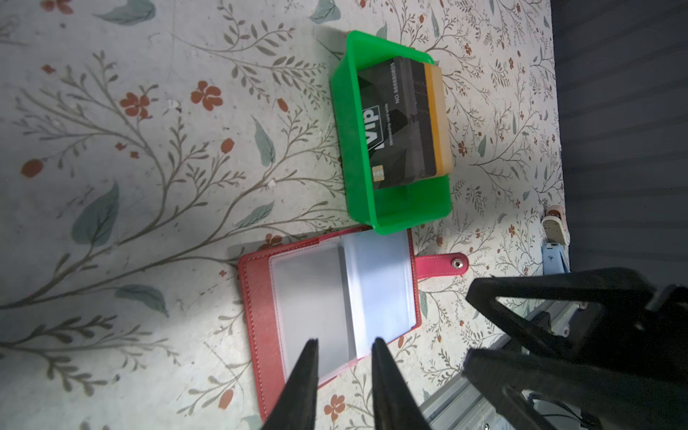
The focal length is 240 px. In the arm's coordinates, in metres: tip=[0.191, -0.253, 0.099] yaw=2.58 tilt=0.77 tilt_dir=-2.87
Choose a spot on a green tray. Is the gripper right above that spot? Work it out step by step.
Green tray: at (357, 209)
Spot straight below the gripper: (275, 306)
Gap right in the image ≈ 0.059 m
Gap up in the image ≈ 0.062 m
Image right, in the arm's axes = (cos(yaw), sin(yaw)) = (cos(2.58), sin(2.58)) = (-0.846, 0.533)
Image up, in the arm's axes = (-sin(yaw), cos(yaw)) = (-0.533, -0.846)
Move = gap right · image right + gap up · image up = 0.059 · (-0.846, 0.533) + 0.062 · (-0.533, -0.846) = (-0.083, -0.021) m
Goal = tip + move = (0.191, -0.253) + (-0.083, -0.021) = (0.108, -0.274) m
Length of the move = √((-0.083)² + (-0.021)²) = 0.086 m
Lined up (within 0.02 m)? 0.086 ≥ 0.02, so no
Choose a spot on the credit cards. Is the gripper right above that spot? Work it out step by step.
Credit cards: at (402, 123)
Spot straight below the gripper: (275, 306)
Gap right in the image ≈ 0.079 m
Gap up in the image ≈ 0.121 m
Image right, in the arm's axes = (cos(yaw), sin(yaw)) = (cos(2.58), sin(2.58)) = (-0.846, 0.533)
Image up, in the arm's axes = (-sin(yaw), cos(yaw)) = (-0.533, -0.846)
Move = gap right · image right + gap up · image up = 0.079 · (-0.846, 0.533) + 0.121 · (-0.533, -0.846) = (-0.131, -0.060) m
Goal = tip + move = (0.191, -0.253) + (-0.131, -0.060) = (0.060, -0.313) m
Length of the move = √((-0.131)² + (-0.060)²) = 0.144 m
Lined up (within 0.02 m)? 0.144 ≥ 0.02, so no
